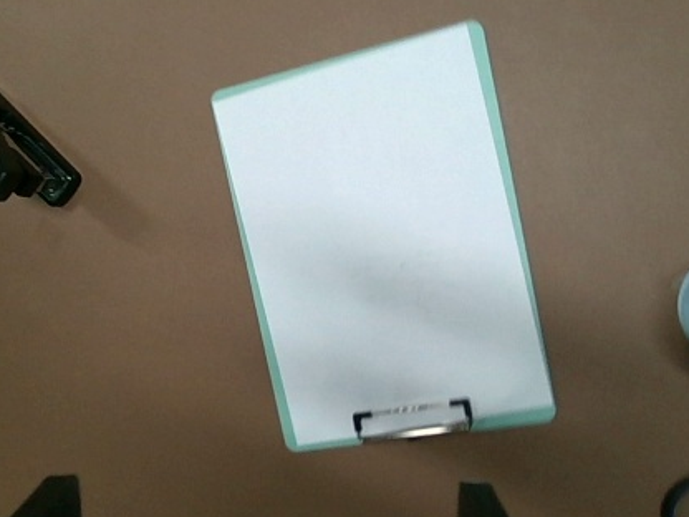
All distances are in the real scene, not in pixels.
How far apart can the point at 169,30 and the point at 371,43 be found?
0.172m

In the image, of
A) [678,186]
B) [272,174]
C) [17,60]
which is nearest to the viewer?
[678,186]

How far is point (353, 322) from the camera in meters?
0.521

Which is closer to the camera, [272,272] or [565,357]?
[565,357]

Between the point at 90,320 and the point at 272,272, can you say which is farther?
the point at 90,320

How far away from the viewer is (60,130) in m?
0.560

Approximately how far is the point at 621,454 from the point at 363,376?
0.671 feet

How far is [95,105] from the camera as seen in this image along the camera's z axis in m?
0.550

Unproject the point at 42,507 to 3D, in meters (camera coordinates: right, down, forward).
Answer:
(-0.062, 0.051, 0.128)

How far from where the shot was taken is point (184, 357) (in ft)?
1.828

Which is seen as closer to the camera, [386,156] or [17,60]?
[386,156]

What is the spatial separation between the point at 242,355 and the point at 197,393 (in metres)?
0.057

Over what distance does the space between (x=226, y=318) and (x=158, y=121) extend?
17.8 centimetres

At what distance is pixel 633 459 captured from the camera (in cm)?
49.0

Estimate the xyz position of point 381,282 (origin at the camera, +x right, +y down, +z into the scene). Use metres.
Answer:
(0.029, 0.019, 0.513)

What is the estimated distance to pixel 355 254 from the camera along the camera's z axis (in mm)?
516

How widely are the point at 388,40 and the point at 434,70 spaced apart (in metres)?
0.043

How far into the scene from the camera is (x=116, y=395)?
57.5 cm

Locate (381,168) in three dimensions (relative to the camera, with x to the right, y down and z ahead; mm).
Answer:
(29, -71, 504)

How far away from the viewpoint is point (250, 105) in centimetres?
52.1

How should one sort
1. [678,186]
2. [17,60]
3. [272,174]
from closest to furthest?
[678,186] < [272,174] < [17,60]

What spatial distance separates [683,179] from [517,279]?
13.4 centimetres

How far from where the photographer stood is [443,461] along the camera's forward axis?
1.707 ft
